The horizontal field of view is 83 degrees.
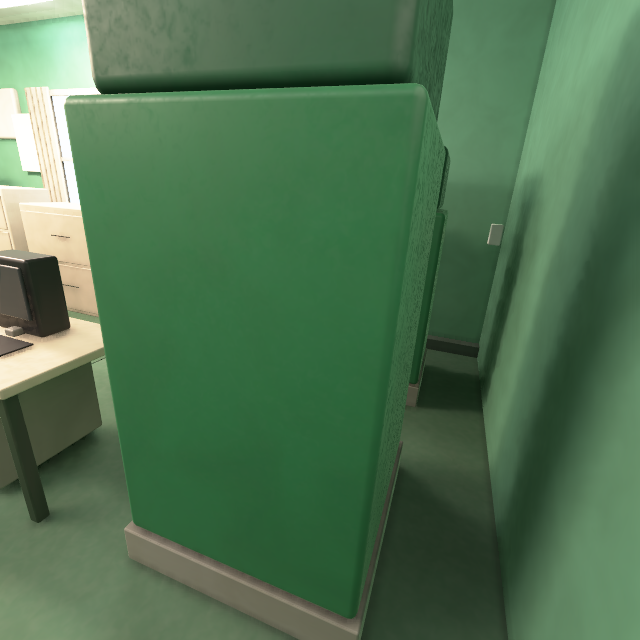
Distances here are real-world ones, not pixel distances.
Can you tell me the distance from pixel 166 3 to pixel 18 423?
168.3 cm

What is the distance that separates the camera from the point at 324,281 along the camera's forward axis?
0.882m

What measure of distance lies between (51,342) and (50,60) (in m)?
4.936

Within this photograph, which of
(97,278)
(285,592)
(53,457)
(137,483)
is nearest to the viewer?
(97,278)

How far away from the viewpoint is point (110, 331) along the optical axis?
1.207 meters

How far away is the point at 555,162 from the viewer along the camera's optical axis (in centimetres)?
195.6

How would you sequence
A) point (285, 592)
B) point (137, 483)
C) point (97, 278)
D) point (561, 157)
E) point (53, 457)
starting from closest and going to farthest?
point (97, 278)
point (285, 592)
point (137, 483)
point (561, 157)
point (53, 457)

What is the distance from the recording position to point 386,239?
799 mm

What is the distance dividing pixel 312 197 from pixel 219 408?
71.2cm

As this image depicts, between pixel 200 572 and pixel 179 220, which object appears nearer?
pixel 179 220

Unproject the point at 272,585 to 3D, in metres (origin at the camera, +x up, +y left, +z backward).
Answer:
(-0.984, 0.176, -1.327)

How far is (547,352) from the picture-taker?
1518 mm

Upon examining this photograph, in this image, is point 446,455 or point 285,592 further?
point 446,455

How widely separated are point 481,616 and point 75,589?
1653mm

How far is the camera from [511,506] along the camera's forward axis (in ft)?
5.380

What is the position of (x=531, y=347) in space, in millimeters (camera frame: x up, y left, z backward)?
(-137, -1051, -1778)

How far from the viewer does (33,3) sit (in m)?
3.933

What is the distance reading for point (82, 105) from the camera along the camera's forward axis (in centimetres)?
97.1

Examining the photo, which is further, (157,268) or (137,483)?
(137,483)

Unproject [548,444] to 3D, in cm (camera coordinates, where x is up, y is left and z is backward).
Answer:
(-45.9, -84.2, -132.0)

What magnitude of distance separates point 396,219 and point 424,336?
201.7 centimetres

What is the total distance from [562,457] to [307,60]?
1370 mm

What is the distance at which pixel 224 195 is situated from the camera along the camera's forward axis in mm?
905
